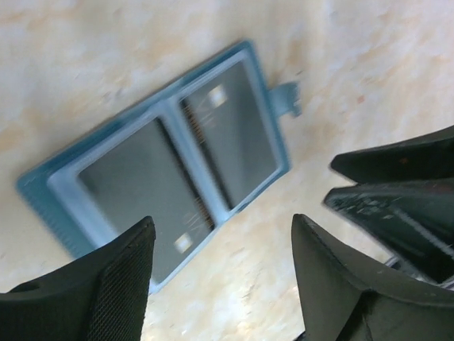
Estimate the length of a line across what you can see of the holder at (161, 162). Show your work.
Physical size ≈ 15.7 cm
Edge pixels: (68, 251), (267, 88)
Size in the image = √((267 - 68)² + (251 - 88)²) = 257 px
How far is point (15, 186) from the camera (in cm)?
15.4
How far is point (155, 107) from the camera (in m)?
0.175
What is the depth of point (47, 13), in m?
0.148
